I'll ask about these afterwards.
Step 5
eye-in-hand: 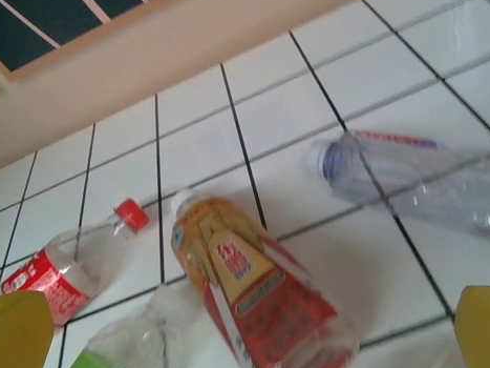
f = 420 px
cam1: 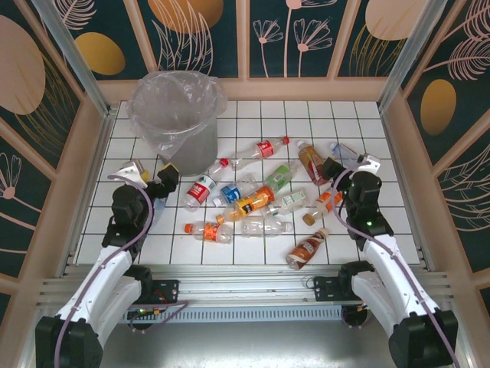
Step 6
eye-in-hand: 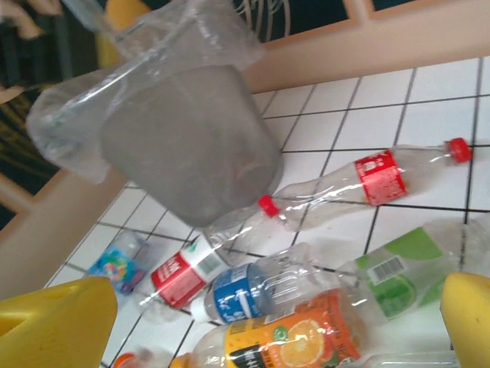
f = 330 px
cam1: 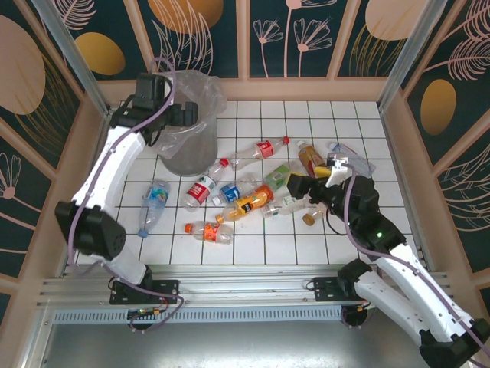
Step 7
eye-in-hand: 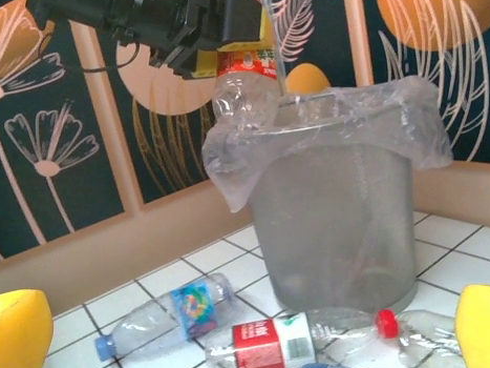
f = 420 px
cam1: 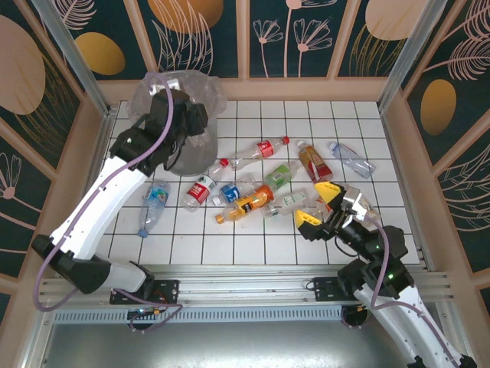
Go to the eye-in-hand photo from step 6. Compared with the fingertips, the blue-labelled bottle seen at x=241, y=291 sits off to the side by 3.4 cm to the left.
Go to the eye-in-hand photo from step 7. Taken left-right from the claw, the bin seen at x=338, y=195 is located 10.9 cm to the right.
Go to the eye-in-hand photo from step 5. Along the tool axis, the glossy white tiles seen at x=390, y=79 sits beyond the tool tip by 33.6 cm.
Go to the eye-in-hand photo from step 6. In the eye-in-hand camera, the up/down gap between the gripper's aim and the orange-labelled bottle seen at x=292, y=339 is 20.0 cm down.
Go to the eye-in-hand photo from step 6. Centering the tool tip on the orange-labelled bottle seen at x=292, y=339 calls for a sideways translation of 1.7 cm to the right.
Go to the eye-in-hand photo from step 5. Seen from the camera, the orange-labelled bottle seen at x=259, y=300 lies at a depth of 23.9 cm.
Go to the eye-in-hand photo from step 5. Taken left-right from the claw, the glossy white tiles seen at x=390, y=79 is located 14.4 cm to the right.
